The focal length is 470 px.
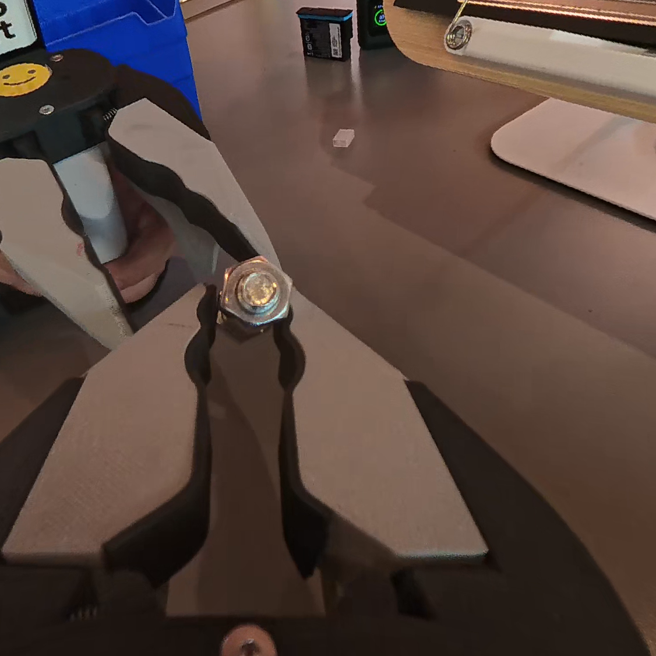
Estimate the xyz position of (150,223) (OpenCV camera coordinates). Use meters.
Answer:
(-0.092, -0.053, 0.222)

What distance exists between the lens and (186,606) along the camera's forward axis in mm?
163

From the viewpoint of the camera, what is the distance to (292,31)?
20.48 inches

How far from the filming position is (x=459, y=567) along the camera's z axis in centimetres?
6.7

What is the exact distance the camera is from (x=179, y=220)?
0.616 ft

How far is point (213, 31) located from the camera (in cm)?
55.8

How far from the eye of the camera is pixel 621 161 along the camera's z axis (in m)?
0.303

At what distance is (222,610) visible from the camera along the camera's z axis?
16.2 cm

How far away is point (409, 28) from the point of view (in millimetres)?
264

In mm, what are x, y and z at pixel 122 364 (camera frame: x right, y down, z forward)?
(-44, 7, 92)

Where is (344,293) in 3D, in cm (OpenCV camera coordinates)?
(0.4, -1.9, 25.9)

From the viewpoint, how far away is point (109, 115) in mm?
180

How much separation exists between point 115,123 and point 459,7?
0.574ft

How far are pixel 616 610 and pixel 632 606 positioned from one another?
0.123 m
